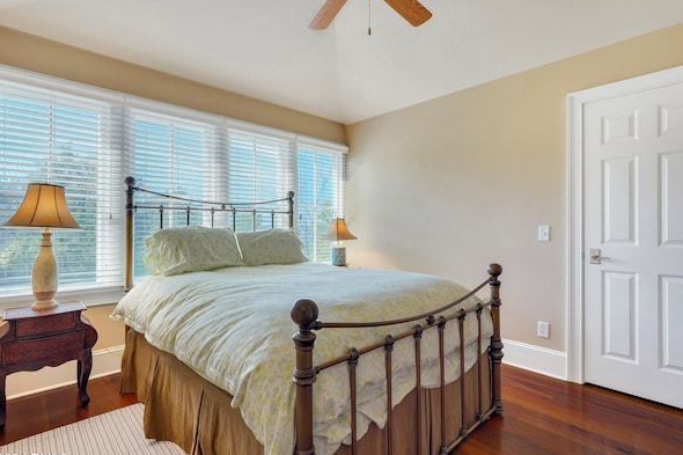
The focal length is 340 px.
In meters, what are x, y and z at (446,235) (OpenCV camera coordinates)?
(1.02, 0.08, 3.32)

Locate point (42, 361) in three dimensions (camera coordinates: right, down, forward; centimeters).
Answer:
(-177, 80, 203)

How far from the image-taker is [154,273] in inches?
95.2

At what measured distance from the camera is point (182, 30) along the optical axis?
8.75 feet

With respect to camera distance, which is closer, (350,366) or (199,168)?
(350,366)

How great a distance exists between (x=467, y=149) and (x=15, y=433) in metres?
3.73

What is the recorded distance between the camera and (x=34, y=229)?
2.41m

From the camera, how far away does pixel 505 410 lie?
2.10 meters

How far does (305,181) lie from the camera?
4.03 meters

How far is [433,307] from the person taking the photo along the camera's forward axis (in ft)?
5.56

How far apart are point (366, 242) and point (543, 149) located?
2079 millimetres

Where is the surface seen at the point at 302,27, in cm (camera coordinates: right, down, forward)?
(-33, -169, 294)

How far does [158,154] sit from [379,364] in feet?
8.61

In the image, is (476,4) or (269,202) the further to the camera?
(269,202)

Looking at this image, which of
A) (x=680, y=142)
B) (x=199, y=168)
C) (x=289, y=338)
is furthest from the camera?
(x=199, y=168)

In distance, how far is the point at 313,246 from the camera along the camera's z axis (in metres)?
4.08

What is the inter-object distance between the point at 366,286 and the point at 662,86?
2.32 m

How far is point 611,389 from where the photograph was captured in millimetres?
2359

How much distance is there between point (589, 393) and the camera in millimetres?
2333

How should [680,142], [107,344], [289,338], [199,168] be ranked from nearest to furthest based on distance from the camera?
[289,338]
[680,142]
[107,344]
[199,168]

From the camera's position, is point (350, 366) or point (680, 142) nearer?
point (350, 366)

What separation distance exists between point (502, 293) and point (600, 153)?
1.29m

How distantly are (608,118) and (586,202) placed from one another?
0.59 meters
